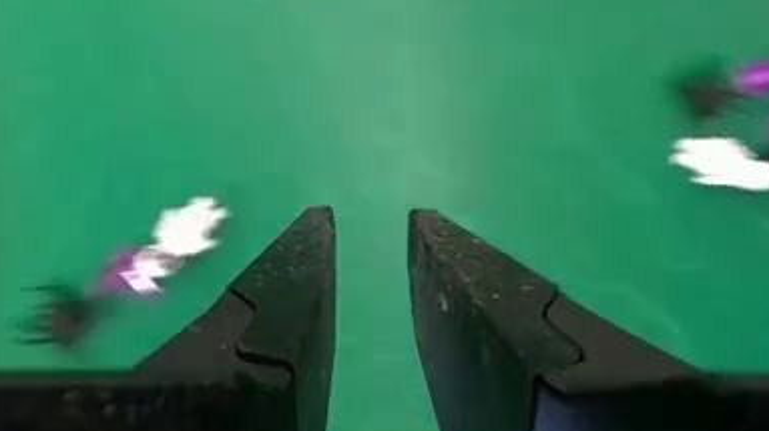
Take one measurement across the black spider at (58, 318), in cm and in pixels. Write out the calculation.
Actual size ≈ 2.2 cm
Edge pixels: (55, 344), (63, 286)
Size in pixels = √((63 - 55)² + (344 - 286)²) = 59 px
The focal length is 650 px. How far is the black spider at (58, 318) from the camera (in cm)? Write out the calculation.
Distance from the camera = focal length · actual size / size in pixels = 650 · 2.2 / 59 = 24.2 cm
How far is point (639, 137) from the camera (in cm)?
26.9
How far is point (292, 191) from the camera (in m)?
0.261
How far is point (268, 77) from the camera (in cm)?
26.8
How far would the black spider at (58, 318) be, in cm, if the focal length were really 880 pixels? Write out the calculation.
Distance from the camera = focal length · actual size / size in pixels = 880 · 2.2 / 59 = 32.8 cm
